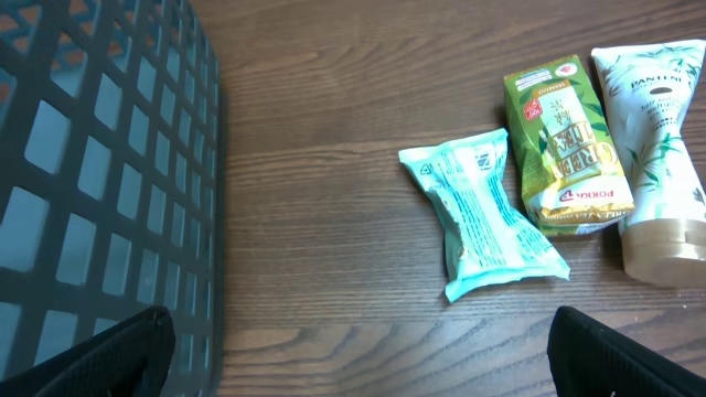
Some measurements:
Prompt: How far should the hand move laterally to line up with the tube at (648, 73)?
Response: 226mm to the right

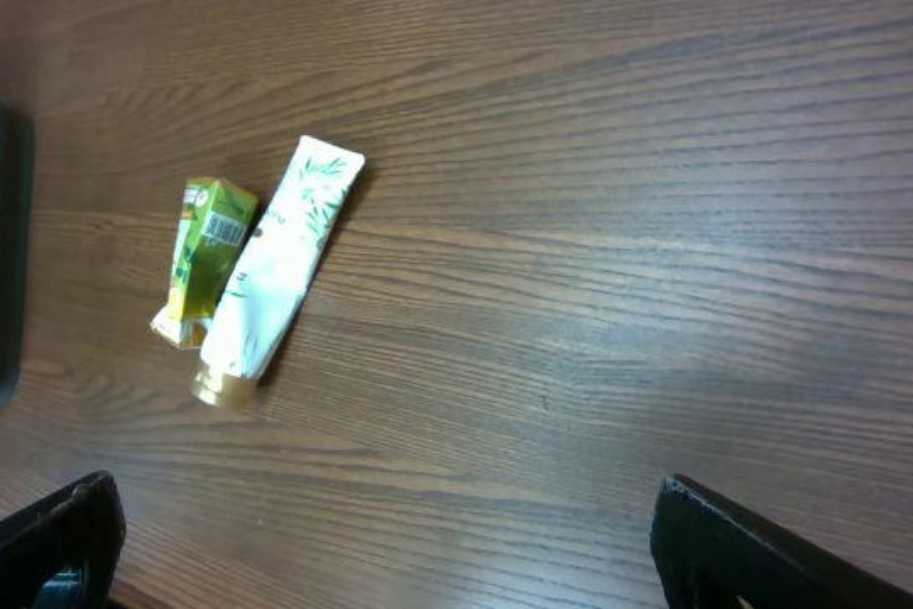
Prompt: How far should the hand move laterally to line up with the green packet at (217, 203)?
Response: 129mm to the left

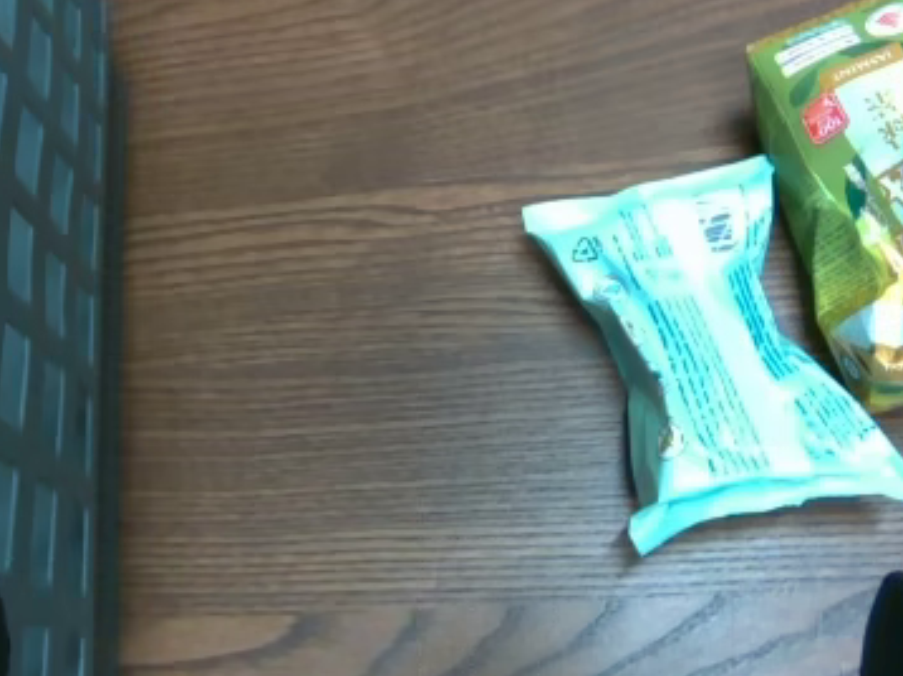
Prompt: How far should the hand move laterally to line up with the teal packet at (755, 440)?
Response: 98mm to the right

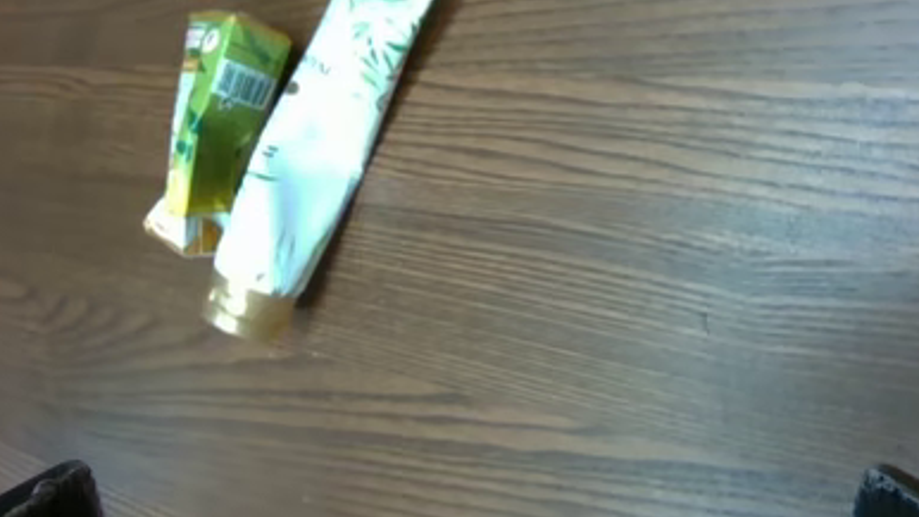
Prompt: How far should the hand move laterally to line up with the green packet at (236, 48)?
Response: 128mm to the left

